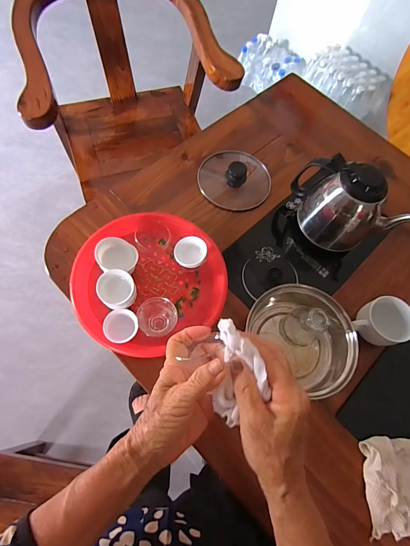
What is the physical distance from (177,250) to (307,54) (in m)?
1.714

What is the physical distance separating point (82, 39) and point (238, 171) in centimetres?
177.3

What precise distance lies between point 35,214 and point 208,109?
1.089 meters

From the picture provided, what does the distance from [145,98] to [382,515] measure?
135.3cm

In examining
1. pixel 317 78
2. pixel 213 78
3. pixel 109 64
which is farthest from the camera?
pixel 317 78

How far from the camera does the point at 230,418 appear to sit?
10.97 inches

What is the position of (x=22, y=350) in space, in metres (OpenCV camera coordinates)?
(-0.688, 0.291, 1.165)

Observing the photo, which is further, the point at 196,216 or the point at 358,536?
the point at 196,216

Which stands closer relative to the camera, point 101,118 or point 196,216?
point 196,216

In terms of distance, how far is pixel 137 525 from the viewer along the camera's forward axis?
1.131 feet

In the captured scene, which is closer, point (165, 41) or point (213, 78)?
point (213, 78)

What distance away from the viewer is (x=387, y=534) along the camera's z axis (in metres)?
0.439

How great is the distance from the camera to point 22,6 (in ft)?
2.753

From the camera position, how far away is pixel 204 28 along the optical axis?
90.9cm

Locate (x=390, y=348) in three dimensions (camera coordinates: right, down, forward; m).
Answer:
(0.324, 0.133, 0.548)

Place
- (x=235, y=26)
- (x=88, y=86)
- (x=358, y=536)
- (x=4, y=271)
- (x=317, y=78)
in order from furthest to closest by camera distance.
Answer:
(x=235, y=26), (x=88, y=86), (x=317, y=78), (x=4, y=271), (x=358, y=536)

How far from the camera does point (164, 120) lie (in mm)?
1162

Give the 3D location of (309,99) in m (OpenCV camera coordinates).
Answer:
(0.250, -0.418, 0.753)

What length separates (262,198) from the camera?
649mm

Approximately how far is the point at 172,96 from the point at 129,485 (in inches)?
50.77

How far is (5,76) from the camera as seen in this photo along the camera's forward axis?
1.712 meters

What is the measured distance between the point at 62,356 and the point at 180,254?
88.2 centimetres

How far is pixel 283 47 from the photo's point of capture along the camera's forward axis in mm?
1705
